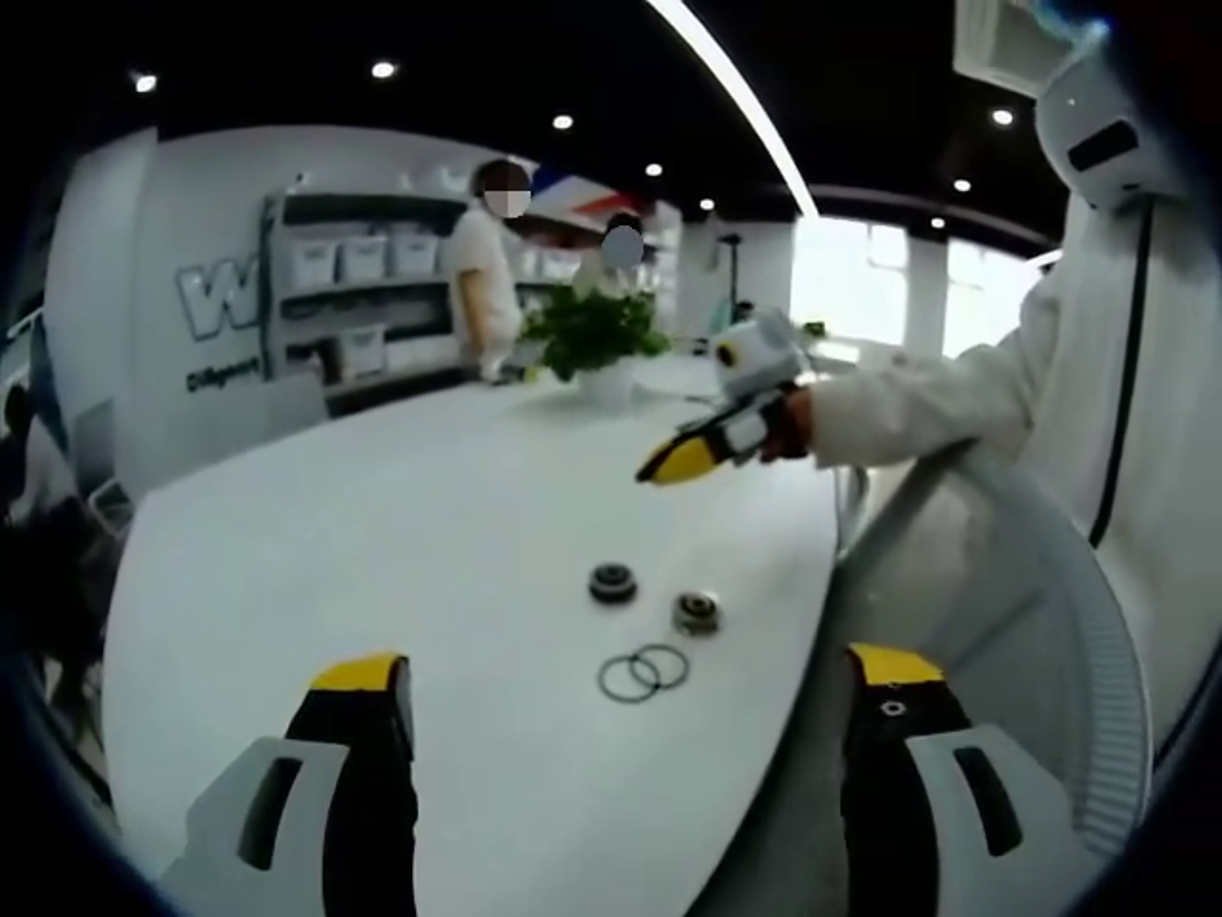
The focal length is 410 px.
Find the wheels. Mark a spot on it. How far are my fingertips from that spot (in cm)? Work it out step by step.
Where the fingertips would meet: at (630, 658), depth ≈ 11.6 cm
Wheels: at (611, 583), depth ≈ 34.7 cm
Ahead = object depth - fingertip depth = 34.7 - 11.6 = 23.1 cm
Right of the fingertips ≈ -1.0 cm
Down from the fingertips ≈ 4.2 cm
Total distance = √(ahead² + right² + down²) = √(23.1² + (-1.0)² + 4.2²) = 23.5 cm
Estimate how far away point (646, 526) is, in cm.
47.4
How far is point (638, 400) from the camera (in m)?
1.08
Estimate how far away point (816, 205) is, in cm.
411.5
